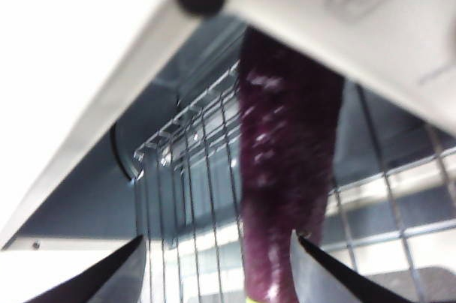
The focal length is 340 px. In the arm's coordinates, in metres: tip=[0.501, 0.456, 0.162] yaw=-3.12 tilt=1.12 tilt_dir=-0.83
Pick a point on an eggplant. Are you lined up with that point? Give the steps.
Eggplant: at (289, 93)
Going straight down, the gripper lands at: (258, 249)
Offset right in the picture ≈ 0.035 m
Offset up in the picture ≈ 0.053 m
Picture right, in the arm's axes = (cos(yaw), sin(yaw)) = (cos(-3.12), sin(-3.12)) = (-1.000, -0.022)
Picture up, in the arm's axes = (-sin(yaw), cos(yaw)) = (0.022, -1.000)
Move = offset right × picture right + offset up × picture up = 0.035 × (-1.000, -0.022) + 0.053 × (0.022, -1.000) = (-0.034, -0.054) m
Target = tip + move = (0.501, 0.456) + (-0.034, -0.054) = (0.467, 0.402) m
Distance to move = √((-0.034)² + (-0.054)²) = 0.064 m
Lined up (within 0.02 m)? 0.064 ≥ 0.02, so no
